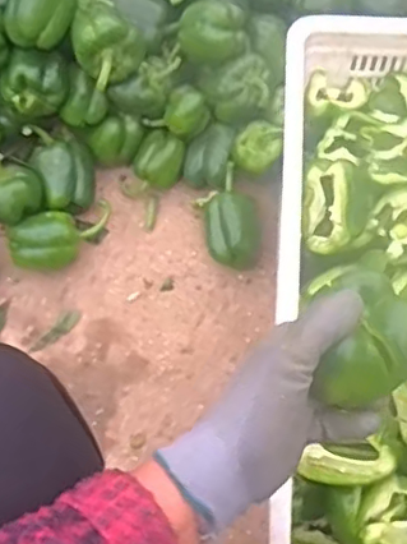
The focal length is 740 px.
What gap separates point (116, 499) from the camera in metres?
0.393

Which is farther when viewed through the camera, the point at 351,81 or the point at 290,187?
the point at 351,81

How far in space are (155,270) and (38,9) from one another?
32.4cm

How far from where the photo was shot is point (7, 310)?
36.82 inches

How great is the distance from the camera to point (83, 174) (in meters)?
0.949

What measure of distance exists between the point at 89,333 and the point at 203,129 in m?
0.289

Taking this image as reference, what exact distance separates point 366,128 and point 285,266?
165 mm

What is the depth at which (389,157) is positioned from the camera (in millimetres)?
723

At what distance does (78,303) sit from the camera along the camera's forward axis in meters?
0.939

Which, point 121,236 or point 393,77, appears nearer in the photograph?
point 393,77

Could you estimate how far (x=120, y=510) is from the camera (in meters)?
0.388

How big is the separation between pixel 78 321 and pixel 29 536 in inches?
21.63

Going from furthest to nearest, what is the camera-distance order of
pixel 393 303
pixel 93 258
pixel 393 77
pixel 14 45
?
pixel 93 258, pixel 14 45, pixel 393 77, pixel 393 303

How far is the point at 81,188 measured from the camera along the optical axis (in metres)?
0.943

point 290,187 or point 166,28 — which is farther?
point 166,28

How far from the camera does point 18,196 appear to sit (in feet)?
2.948

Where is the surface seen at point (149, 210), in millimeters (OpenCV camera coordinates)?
(-68, -79, 968)

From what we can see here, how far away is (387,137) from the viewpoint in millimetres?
711

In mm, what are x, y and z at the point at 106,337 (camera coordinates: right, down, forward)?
(-118, 81, 918)

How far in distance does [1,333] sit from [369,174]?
0.487 metres

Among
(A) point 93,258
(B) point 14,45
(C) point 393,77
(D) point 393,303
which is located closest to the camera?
(D) point 393,303

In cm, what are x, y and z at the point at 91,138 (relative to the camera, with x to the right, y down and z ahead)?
(-14.1, -16.7, 96.1)

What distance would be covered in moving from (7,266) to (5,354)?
1.800 feet
